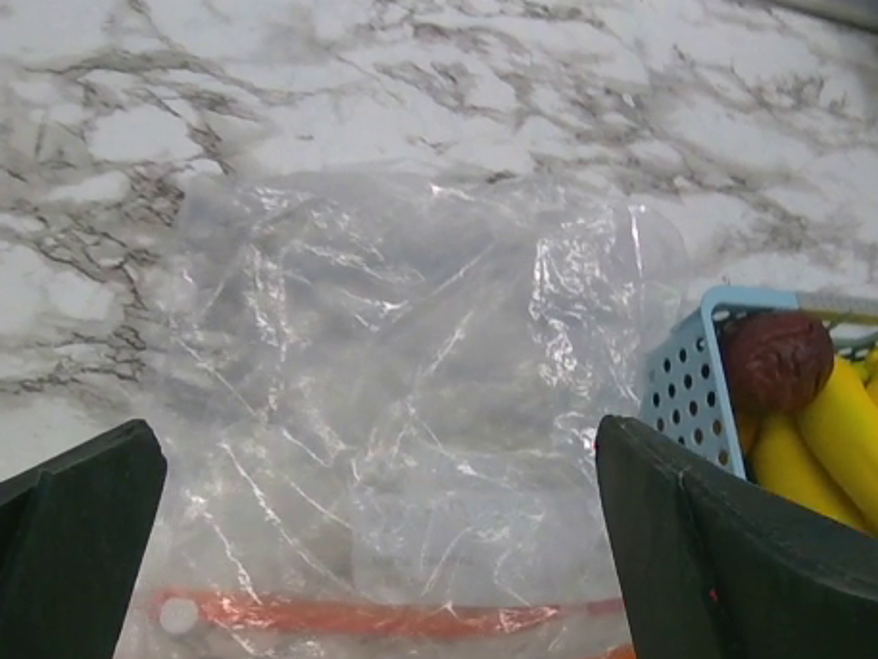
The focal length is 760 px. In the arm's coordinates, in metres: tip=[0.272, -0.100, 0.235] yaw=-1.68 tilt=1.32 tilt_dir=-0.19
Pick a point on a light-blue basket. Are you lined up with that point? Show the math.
Light-blue basket: at (686, 406)
Where the gripper would land if it went straight down: (252, 577)
Offset right in the image ≈ 0.209 m
Offset up in the image ≈ 0.084 m
Image right, in the arm's axes = (cos(yaw), sin(yaw)) = (cos(-1.68), sin(-1.68)) = (-0.109, -0.994)
Image up, in the arm's axes = (-sin(yaw), cos(yaw)) = (0.994, -0.109)
Move = offset right × image right + offset up × image up = 0.209 × (-0.109, -0.994) + 0.084 × (0.994, -0.109) = (0.061, -0.217) m
Target = tip + move = (0.272, -0.100) + (0.061, -0.217) = (0.333, -0.317) m
Distance to move = √(0.061² + (-0.217)²) = 0.225 m
Lined up (within 0.02 m)? 0.225 ≥ 0.02, so no
